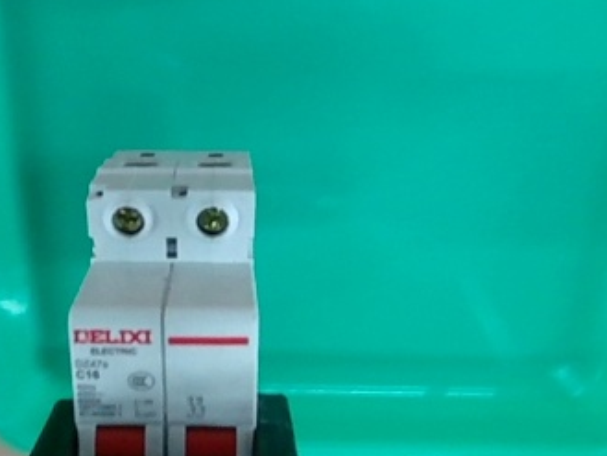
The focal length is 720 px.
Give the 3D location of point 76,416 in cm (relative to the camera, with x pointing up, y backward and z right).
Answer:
(-3.7, -13.9, -4.5)

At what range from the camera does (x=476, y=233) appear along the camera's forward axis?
0.342 meters

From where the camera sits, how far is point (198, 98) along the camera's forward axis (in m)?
0.301

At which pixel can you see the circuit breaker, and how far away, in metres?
[168, 329], 0.136 metres

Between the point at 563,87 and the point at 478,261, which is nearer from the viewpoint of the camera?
the point at 563,87

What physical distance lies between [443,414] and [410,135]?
145 millimetres

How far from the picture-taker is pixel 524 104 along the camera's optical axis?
0.315 metres

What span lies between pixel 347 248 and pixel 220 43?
113 millimetres

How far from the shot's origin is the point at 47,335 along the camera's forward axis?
350 mm

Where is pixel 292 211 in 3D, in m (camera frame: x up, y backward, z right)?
(0.008, -0.330, -0.006)

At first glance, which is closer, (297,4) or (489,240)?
(297,4)

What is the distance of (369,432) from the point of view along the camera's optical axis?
364 mm

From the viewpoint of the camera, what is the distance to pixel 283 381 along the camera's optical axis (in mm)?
371

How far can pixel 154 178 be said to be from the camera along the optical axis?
0.519 feet

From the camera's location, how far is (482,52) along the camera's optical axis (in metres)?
0.302

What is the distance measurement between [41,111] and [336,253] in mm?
150

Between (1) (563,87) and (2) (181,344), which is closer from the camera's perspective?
(2) (181,344)

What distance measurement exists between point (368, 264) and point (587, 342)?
119mm
